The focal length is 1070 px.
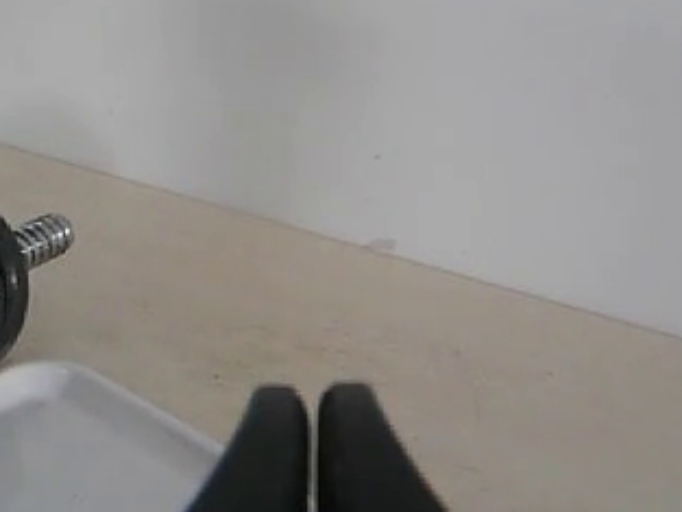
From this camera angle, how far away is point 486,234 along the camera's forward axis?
2.323ft

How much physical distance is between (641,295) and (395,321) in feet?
0.522

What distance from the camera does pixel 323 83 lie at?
0.712 m

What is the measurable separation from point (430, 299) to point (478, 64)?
0.500 feet

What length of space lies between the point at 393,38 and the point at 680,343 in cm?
26.3

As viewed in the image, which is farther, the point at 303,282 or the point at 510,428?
the point at 303,282

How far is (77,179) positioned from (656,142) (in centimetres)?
41.5

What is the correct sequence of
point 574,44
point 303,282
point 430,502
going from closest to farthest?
point 430,502 → point 574,44 → point 303,282

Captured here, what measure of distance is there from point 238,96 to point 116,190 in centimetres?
12.1

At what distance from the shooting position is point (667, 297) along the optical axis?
0.677 m

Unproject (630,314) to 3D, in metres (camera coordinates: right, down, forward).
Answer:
(0.184, 0.037, 0.691)

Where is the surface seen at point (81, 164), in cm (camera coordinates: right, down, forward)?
(-19.8, -7.0, 81.5)

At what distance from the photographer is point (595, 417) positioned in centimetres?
58.8

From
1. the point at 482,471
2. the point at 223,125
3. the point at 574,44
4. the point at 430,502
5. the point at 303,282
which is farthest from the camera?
the point at 223,125

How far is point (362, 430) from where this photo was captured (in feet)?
0.343

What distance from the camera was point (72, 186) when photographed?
0.783m

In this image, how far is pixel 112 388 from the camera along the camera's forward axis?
1.737 ft

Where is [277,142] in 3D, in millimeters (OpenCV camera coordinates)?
(-44, -79, 742)

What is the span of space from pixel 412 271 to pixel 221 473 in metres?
0.632

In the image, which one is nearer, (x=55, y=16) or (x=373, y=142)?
(x=373, y=142)

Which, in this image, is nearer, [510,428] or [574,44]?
[510,428]

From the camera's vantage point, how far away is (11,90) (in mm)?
814

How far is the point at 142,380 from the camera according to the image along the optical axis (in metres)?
0.561
